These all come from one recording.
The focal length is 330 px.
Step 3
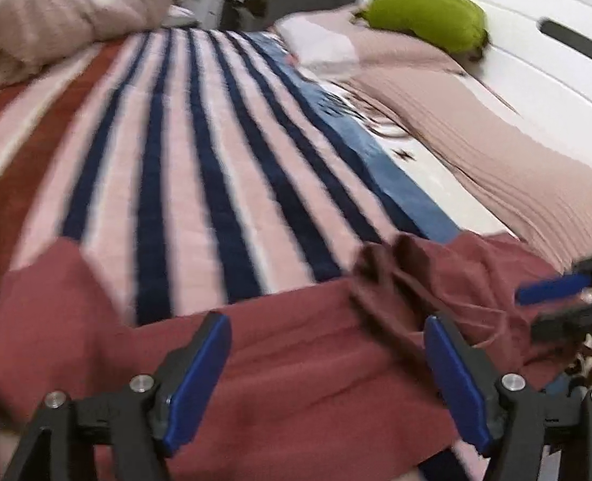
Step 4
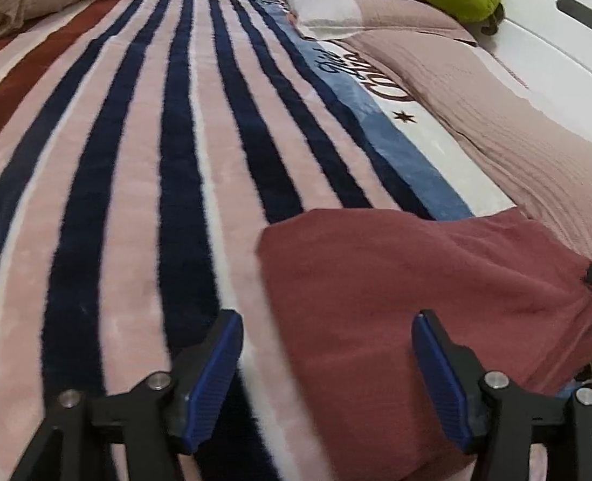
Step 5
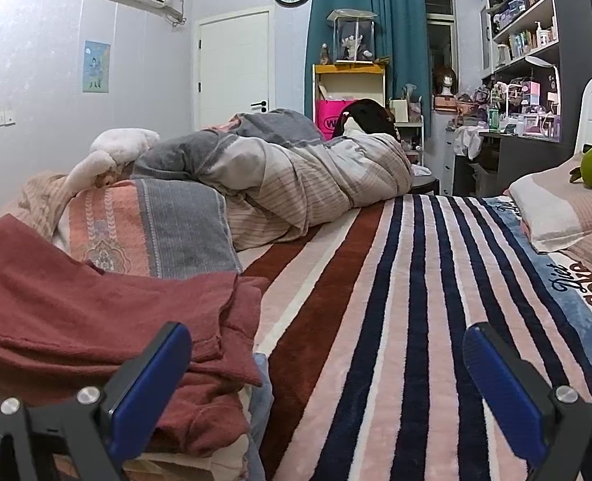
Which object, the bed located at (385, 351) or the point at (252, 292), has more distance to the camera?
Of the bed located at (385, 351) and the point at (252, 292), the one with the larger depth is the bed located at (385, 351).
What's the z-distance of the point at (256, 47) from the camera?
Looking through the camera, the point at (256, 47) is about 114.0 inches away.
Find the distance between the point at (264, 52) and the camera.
The photo places the point at (264, 52) at a depth of 113.8 inches.
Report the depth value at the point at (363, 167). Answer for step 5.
The photo places the point at (363, 167) at a depth of 40.9 inches.
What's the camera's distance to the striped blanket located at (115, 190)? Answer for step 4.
The photo places the striped blanket located at (115, 190) at a depth of 8.0 inches.
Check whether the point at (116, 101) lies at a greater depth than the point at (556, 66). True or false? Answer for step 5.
true
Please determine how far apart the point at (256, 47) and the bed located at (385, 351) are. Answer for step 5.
In the real scene, the point at (256, 47) and the bed located at (385, 351) are separated by 128.7 inches, point to point.
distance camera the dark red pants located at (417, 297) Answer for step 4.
In camera coordinates, the dark red pants located at (417, 297) have a depth of 6.3 inches.
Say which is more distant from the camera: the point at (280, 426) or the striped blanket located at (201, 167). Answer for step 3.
Of the point at (280, 426) and the striped blanket located at (201, 167), the one farther from the camera is the striped blanket located at (201, 167).
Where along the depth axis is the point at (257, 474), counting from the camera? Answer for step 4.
The point at (257, 474) appears at a camera distance of 4.5 inches.
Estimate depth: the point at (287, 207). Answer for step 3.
The distance between the lens and the point at (287, 207) is 12.9 inches.
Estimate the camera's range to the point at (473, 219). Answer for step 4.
The camera depth at the point at (473, 219) is 10.7 inches.
